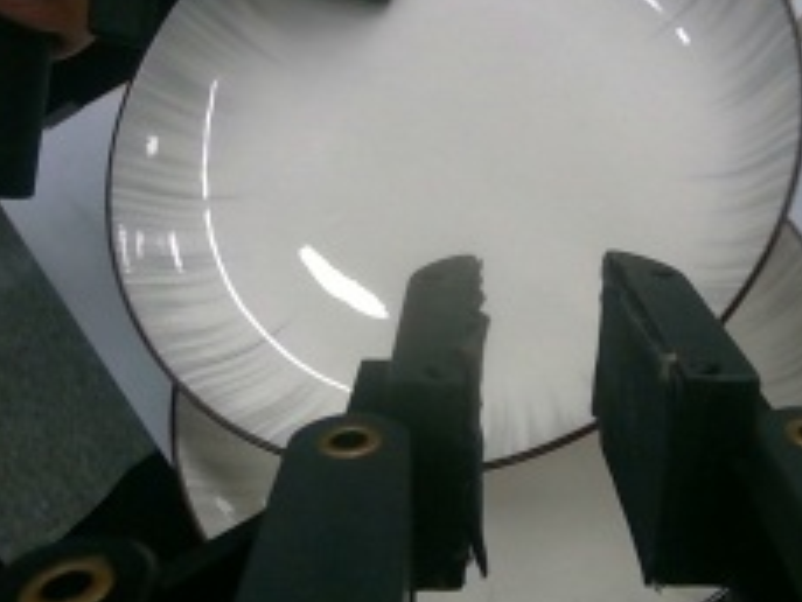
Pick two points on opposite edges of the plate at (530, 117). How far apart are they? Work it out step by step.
Actual span ≈ 18.7 cm
Edge pixels: (113, 152), (800, 152)
Span in the image = 800 - 113 = 687 px
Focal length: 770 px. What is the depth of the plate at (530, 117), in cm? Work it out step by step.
Distance = focal length * actual span / span in the image = 770 * 18.7 / 687 = 21.0 cm
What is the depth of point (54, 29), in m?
0.233
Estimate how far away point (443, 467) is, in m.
0.076
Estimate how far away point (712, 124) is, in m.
0.193
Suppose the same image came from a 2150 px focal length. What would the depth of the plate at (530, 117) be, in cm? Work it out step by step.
Distance = focal length * actual span / span in the image = 2150 * 18.7 / 687 = 58.5 cm
